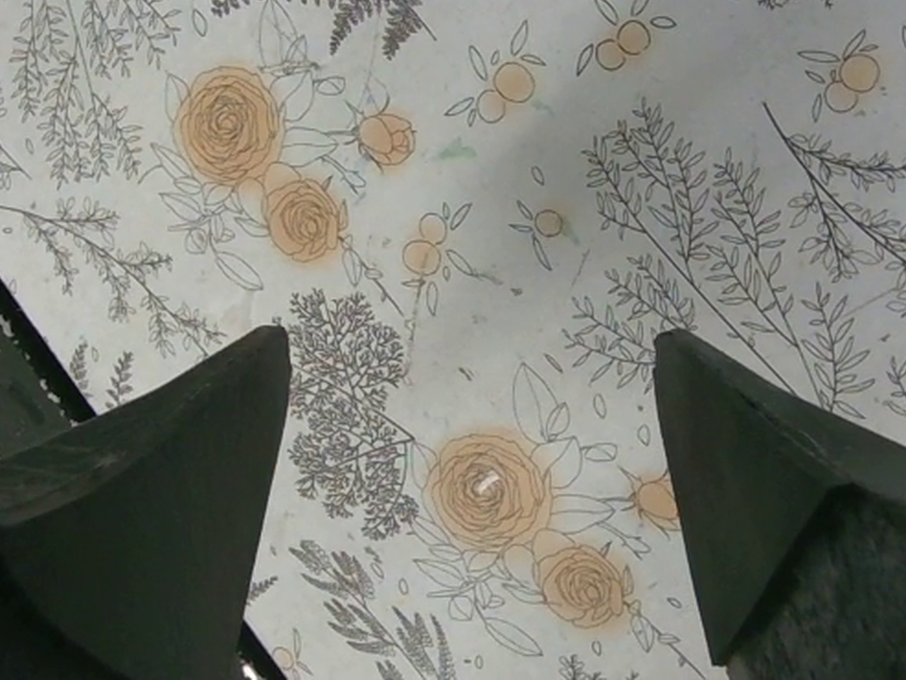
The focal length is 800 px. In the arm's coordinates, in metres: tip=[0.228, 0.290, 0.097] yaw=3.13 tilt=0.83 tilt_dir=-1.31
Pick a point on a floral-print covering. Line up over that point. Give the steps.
Floral-print covering: at (486, 87)
Going straight down, the gripper lands at: (560, 278)
Error right in the image: about -0.024 m
Error up in the image: about 0.057 m
Image right, in the arm's axes = (cos(yaw), sin(yaw)) = (cos(3.13), sin(3.13)) = (-1.000, 0.012)
Image up, in the arm's axes = (-sin(yaw), cos(yaw)) = (-0.012, -1.000)
Move = error right * image right + error up * image up = -0.024 * (-1.000, 0.012) + 0.057 * (-0.012, -1.000) = (0.023, -0.057) m
New position = tip + move = (0.228, 0.290) + (0.023, -0.057) = (0.251, 0.233) m
Length of the move = sqrt(0.023^2 + (-0.057)^2) = 0.061 m
Lined up before moving (within 0.02 m)? 0.061 >= 0.02, so no
